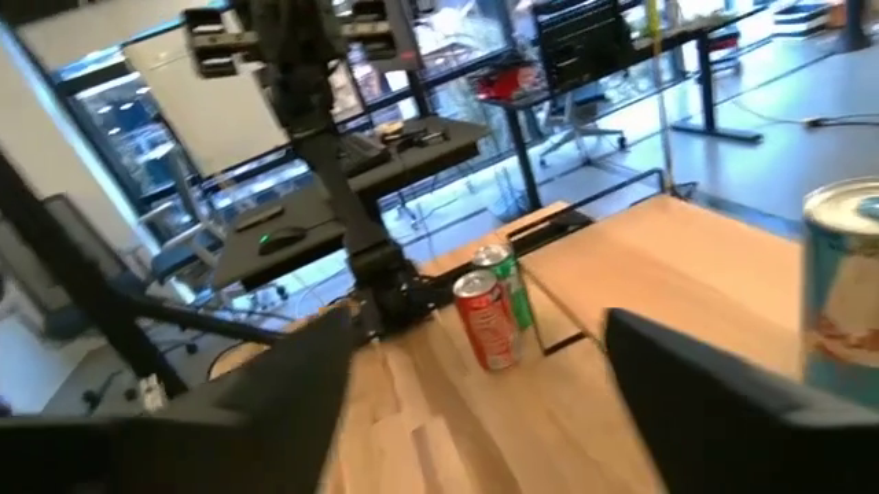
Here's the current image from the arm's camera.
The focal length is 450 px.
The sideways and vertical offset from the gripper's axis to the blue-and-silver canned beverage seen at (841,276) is 15.6 centimeters to the right and 2.2 centimeters down.
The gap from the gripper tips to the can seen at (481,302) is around 42.3 centimeters.
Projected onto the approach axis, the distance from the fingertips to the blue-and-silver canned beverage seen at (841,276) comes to 7.5 centimeters.
